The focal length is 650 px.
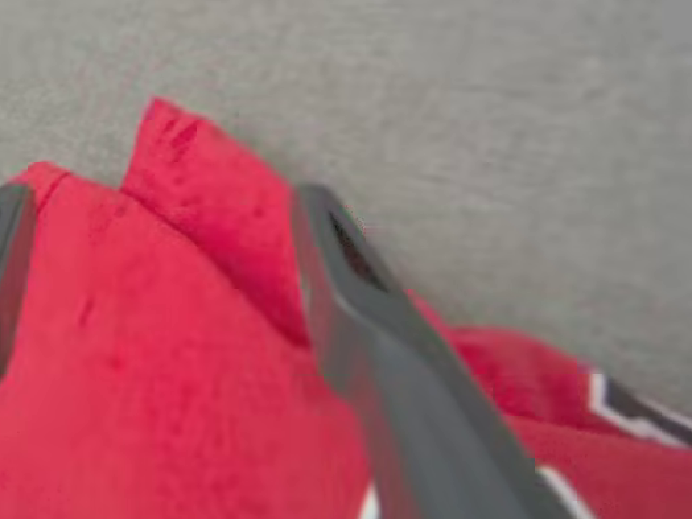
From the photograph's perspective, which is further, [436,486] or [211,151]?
[211,151]

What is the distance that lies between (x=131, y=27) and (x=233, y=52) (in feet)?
0.173

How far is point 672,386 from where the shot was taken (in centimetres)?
17.2

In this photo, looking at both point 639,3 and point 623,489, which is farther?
point 639,3

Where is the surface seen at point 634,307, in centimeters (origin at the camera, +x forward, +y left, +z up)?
(17.8, -6.5, -1.0)

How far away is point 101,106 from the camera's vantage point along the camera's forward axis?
235mm

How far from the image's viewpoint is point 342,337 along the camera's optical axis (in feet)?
0.288

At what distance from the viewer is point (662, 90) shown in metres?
0.194

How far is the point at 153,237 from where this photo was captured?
0.577 feet

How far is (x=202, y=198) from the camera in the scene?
0.602 feet

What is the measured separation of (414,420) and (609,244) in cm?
12.3

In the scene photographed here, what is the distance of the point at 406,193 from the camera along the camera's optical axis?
0.651 ft

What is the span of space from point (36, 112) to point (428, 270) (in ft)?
0.550

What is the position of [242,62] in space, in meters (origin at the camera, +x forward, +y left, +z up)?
(0.226, 0.035, 0.070)

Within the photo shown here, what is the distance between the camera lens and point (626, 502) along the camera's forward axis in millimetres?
142

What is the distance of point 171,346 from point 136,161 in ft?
0.205

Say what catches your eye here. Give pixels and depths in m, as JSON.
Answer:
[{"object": "garment", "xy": [155, 410], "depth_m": 0.166}]

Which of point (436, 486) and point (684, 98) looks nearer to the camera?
point (436, 486)
